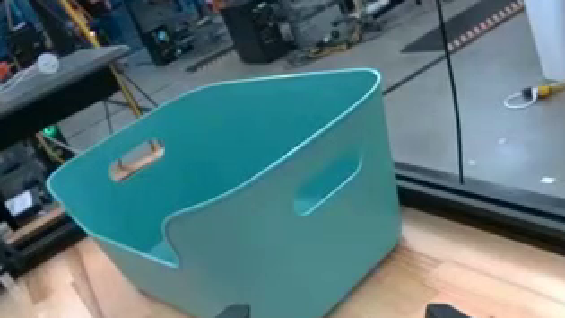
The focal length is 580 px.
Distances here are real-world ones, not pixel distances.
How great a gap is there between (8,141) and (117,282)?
1.662ft

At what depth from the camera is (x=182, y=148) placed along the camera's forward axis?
0.577 metres

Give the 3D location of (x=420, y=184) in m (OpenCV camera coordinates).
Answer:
(0.108, 0.020, 0.456)

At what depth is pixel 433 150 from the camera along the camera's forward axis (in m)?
2.419

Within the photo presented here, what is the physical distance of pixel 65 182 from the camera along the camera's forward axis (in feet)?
1.674

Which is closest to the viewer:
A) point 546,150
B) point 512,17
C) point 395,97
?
point 546,150

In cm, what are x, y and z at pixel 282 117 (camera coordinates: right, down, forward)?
(0.0, -3.3, 49.3)

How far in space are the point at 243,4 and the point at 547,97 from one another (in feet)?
9.104

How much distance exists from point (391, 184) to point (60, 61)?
0.890 meters

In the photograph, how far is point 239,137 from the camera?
55.7 cm

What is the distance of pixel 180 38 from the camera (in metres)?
5.003

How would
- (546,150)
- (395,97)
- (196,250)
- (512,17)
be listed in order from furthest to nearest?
1. (512,17)
2. (395,97)
3. (546,150)
4. (196,250)

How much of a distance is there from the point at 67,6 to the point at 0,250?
0.711 metres

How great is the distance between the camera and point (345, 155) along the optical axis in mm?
349

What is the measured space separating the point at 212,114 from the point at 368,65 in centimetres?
333.9

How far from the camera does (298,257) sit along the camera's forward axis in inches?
13.17

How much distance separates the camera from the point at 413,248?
409 millimetres

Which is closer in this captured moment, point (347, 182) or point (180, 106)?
point (347, 182)

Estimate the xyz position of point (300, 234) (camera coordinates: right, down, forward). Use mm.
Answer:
(10, 43, 331)

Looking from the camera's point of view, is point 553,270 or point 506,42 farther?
point 506,42

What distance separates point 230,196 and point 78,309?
0.997 feet

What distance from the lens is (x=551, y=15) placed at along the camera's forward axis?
232.9 centimetres

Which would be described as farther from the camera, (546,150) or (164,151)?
(546,150)
